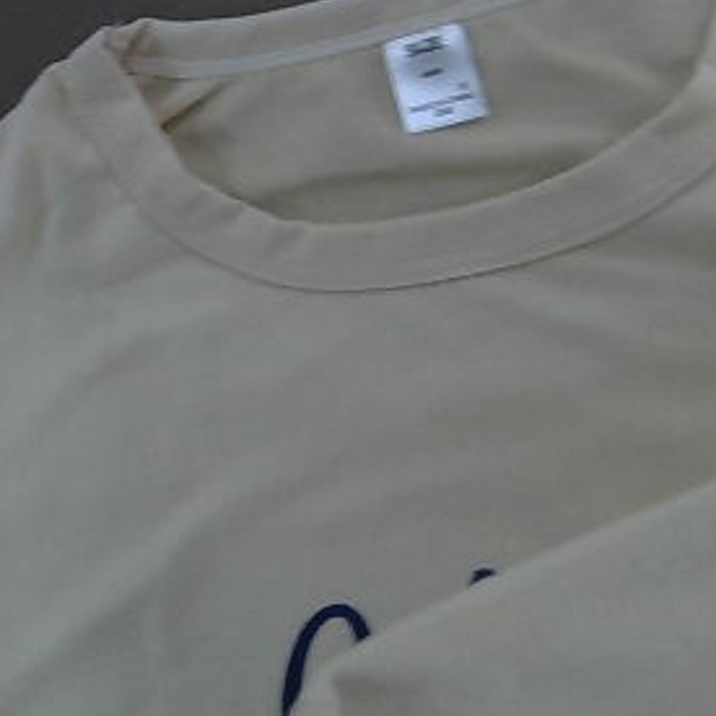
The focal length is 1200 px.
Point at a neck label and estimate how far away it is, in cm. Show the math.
Pixel: (434, 79)
Opposite edges: (420, 34), (448, 125)
Span in the image = √((448 − 420)² + (125 − 34)²) = 95 px
Real span ≈ 2.5 cm
Depth = focal length × real span / span in the image = 1200 × 2.5 / 95 = 31.6 cm
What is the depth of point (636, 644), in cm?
20.5
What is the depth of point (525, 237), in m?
0.302
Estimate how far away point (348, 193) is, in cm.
31.9
